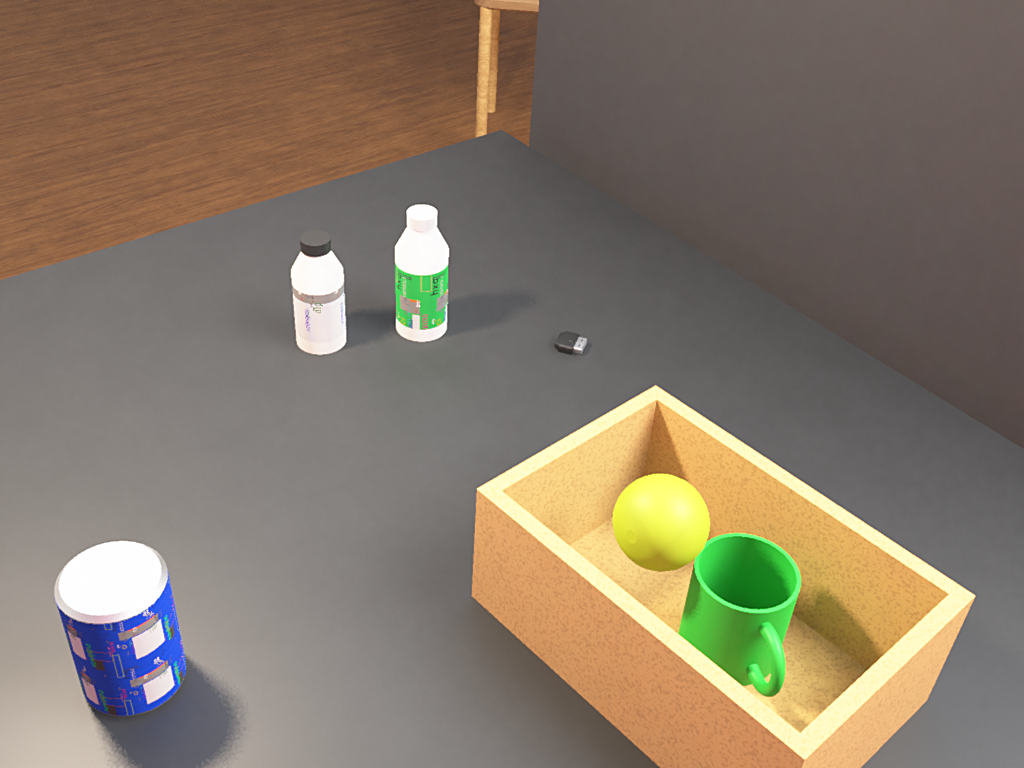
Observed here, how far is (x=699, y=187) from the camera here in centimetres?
141.0

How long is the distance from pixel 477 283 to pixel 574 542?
1.351 feet

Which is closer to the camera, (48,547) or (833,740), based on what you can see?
(833,740)

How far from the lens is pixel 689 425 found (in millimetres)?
917

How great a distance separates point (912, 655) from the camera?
737mm

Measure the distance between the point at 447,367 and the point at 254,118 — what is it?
6.983 ft

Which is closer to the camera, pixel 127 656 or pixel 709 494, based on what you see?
pixel 127 656

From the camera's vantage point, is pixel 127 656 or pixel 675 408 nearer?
pixel 127 656

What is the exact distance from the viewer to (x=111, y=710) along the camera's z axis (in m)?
0.798

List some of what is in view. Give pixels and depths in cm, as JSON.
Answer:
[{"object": "can", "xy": [121, 627], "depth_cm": 74.5}, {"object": "plug", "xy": [570, 343], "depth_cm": 117.6}]

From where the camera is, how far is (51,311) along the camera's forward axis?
118.8 centimetres

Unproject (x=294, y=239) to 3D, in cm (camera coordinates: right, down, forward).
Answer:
(-25.8, -17.1, 132.7)

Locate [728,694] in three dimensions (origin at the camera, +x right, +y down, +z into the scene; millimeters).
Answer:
(136, 195, 705)

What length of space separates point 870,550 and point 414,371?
50.1 cm

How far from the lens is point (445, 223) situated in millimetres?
1376

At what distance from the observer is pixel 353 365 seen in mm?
1143

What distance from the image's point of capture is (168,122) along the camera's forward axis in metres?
3.007

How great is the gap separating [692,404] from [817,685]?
34.3cm
